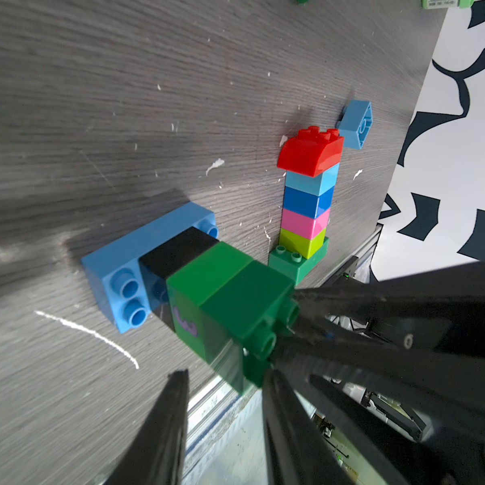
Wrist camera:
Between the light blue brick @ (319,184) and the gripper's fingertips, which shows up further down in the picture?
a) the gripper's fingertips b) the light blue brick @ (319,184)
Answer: a
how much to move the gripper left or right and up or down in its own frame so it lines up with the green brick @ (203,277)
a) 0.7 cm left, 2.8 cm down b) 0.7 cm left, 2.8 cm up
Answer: b
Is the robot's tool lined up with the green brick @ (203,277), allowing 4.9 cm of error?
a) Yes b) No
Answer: a
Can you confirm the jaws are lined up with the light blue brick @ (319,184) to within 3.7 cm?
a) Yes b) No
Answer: b
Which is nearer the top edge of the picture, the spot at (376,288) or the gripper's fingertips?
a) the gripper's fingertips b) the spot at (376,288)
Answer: b
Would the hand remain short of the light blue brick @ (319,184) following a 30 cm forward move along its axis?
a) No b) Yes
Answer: a
